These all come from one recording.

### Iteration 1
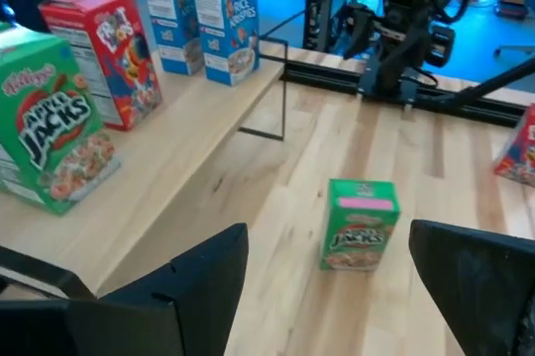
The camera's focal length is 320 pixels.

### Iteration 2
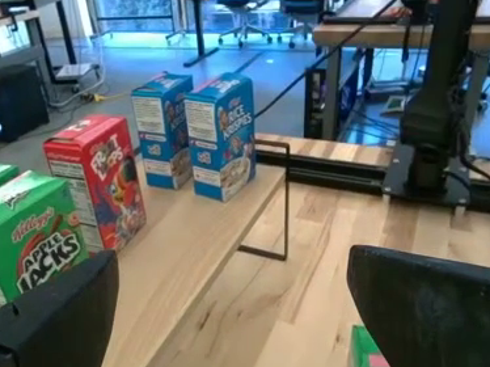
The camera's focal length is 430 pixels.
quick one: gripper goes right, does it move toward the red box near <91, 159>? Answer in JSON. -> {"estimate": false}
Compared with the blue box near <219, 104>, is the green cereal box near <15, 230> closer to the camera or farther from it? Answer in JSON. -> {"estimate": "closer"}
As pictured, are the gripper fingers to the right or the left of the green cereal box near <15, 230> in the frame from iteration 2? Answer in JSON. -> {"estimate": "right"}
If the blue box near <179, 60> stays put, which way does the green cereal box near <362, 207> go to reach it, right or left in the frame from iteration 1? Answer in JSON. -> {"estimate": "left"}
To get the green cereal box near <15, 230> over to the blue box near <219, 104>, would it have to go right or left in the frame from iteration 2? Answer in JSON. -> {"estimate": "right"}
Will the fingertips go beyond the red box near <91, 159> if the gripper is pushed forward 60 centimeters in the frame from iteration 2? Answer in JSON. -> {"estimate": true}
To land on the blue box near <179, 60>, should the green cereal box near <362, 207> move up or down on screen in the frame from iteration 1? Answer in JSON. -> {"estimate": "up"}
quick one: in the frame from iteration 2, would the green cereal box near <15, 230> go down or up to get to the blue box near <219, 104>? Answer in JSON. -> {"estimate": "up"}
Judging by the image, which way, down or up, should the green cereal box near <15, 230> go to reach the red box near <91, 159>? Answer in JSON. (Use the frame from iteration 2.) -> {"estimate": "up"}
